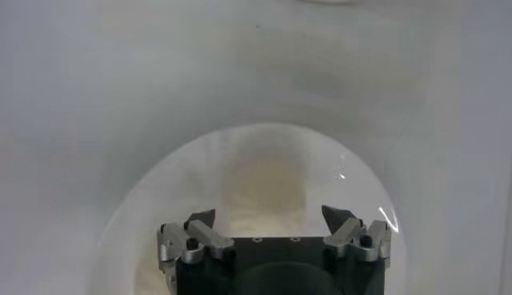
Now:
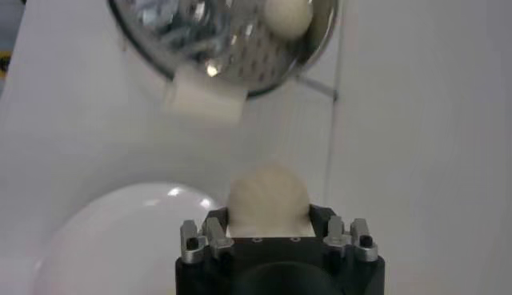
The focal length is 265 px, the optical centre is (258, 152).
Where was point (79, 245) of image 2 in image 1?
[152, 233]
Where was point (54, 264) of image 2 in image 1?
[118, 263]
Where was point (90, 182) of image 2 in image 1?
[156, 127]
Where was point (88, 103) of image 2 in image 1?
out of view
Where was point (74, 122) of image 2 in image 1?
[120, 23]
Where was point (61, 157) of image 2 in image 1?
[107, 85]
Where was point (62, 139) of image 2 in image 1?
[104, 53]
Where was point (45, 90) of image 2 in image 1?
out of view
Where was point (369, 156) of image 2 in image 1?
out of view
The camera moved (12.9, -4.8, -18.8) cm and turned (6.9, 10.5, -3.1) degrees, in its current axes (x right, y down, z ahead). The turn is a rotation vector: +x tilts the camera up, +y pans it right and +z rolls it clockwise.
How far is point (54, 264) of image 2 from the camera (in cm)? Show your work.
In image 1: (118, 263)
Lens distortion: small
Without the rotation = (118, 263) rotated by (-6.9, -10.5, 3.1) degrees = (28, 310)
Shift in y = 310 - 264 = 46 px
Pixels from centre = 310 - 152 = 158 px
Depth = (focal length × move down - pixels from centre × move ahead) / shift = (265 × (-4.8) - 158 × (-18.8)) / 46 = (-1272 - (-2970.4)) / 46 = 1698.4 / 46 = 36.9 cm
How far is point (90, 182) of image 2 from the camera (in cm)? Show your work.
In image 1: (156, 127)
Lens distortion: small
Without the rotation = (156, 127) rotated by (-6.9, -10.5, 3.1) degrees = (97, 151)
Shift in y = 151 - 182 = -31 px
Pixels from centre = 151 - 152 = -1 px
Depth = (focal length × move down - pixels from centre × move ahead) / shift = (265 × (-4.8) - (-1) × (-18.8)) / (-31) = (-1272 - 18.8) / (-31) = -1290.8 / (-31) = 41.6 cm
